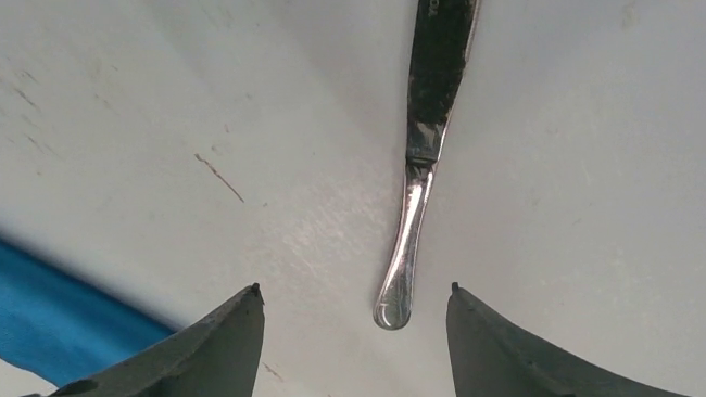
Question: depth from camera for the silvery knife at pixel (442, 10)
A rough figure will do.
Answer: 127 mm.

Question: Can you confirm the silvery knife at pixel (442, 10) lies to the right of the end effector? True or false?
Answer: True.

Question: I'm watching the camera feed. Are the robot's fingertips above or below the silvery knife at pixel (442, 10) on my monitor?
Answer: Below.

